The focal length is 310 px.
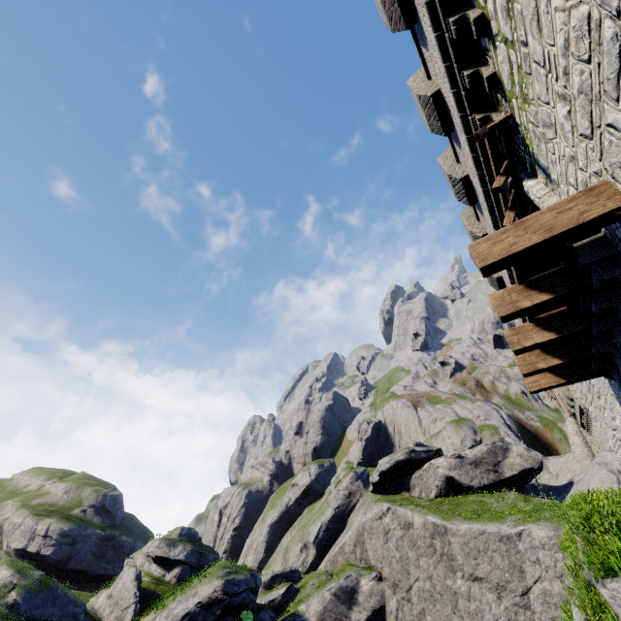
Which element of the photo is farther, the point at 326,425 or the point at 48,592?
the point at 326,425

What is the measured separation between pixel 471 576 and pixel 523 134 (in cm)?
3231

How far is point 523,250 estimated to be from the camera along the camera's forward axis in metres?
4.34

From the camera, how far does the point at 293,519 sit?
61.3 metres

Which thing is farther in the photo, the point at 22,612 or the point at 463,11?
the point at 22,612

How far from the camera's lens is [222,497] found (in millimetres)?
67562

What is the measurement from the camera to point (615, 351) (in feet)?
20.6

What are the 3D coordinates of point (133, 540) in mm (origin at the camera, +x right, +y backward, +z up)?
(-27963, -49031, -36390)

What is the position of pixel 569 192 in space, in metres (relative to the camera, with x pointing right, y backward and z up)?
(4.41, -5.29, 2.01)

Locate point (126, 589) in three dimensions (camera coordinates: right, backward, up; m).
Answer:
(-17.22, -29.08, -26.12)

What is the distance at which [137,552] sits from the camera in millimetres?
38000

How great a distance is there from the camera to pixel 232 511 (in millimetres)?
64375

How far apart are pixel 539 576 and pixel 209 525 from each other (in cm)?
6419

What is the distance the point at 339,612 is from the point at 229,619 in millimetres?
11001

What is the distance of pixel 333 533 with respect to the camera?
44.2m

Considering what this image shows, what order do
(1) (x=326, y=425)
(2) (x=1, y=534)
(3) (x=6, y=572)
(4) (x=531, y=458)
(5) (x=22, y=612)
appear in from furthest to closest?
(1) (x=326, y=425)
(2) (x=1, y=534)
(4) (x=531, y=458)
(3) (x=6, y=572)
(5) (x=22, y=612)

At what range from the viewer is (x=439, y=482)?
114ft

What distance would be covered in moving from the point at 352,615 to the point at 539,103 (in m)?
41.2

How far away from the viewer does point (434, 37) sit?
6.67 m

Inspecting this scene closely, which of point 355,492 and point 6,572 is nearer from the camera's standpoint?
point 6,572

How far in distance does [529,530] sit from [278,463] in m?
61.0

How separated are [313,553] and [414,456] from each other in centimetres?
1925

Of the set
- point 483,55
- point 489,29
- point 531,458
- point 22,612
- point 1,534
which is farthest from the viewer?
point 1,534
